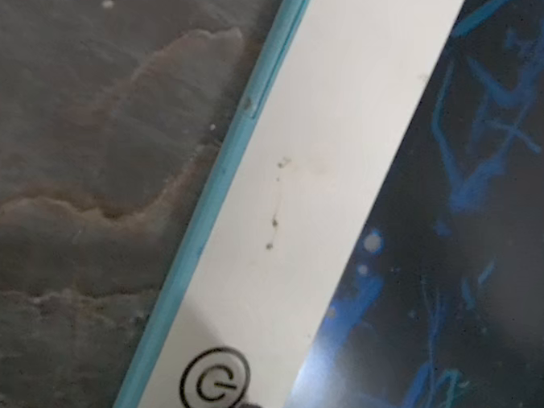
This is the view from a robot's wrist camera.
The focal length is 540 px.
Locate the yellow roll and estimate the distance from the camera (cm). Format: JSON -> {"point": null, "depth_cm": null}
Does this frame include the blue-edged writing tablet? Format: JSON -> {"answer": true}
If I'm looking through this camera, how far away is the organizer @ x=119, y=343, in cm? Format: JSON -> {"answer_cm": null}
